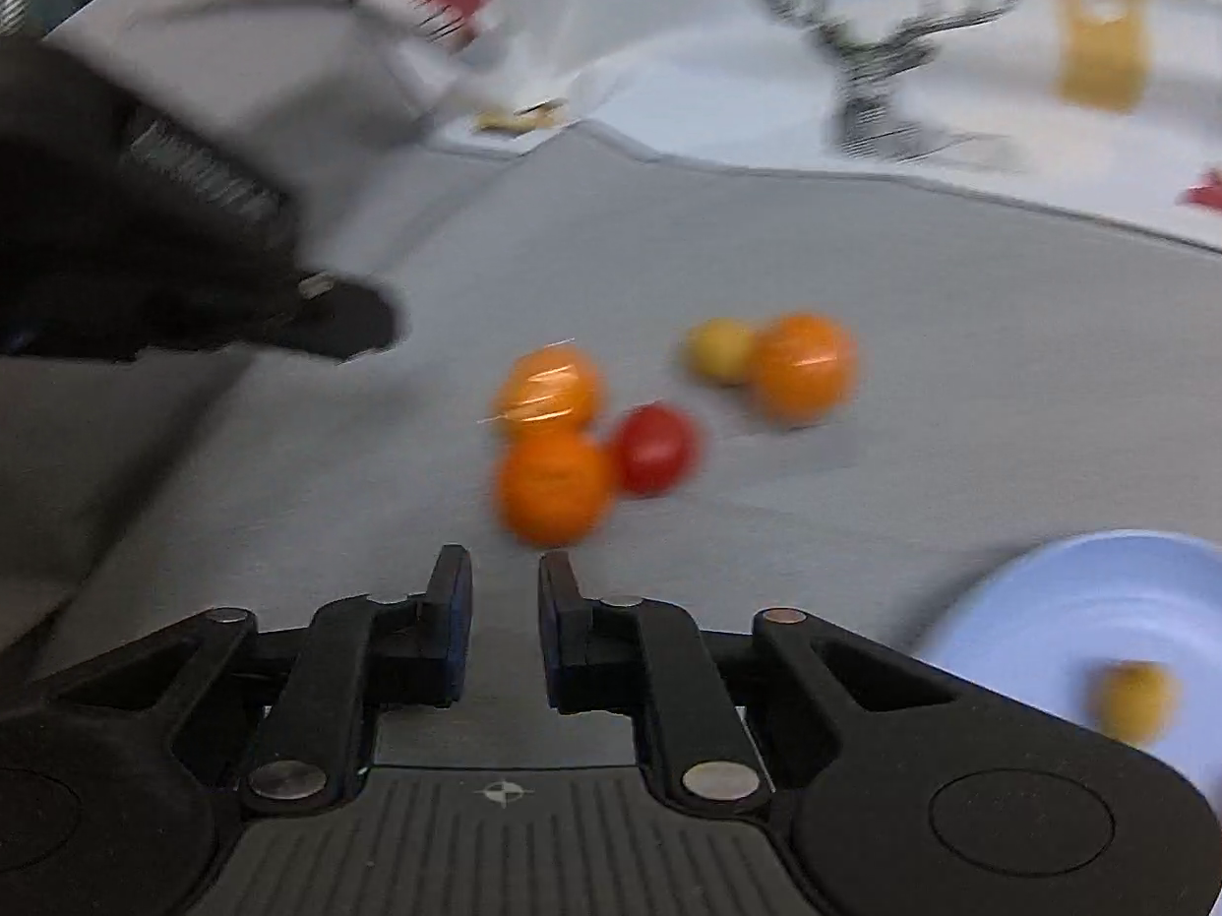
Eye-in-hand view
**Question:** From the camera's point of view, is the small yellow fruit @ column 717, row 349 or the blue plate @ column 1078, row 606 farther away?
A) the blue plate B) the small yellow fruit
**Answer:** B) the small yellow fruit

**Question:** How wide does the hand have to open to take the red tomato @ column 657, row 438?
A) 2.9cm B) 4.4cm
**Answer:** A) 2.9cm

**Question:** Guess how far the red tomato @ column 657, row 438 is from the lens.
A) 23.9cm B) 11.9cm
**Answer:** A) 23.9cm

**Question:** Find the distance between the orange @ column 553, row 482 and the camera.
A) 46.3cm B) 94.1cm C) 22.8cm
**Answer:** C) 22.8cm

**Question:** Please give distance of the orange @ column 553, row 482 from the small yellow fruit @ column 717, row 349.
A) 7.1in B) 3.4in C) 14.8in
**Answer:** B) 3.4in

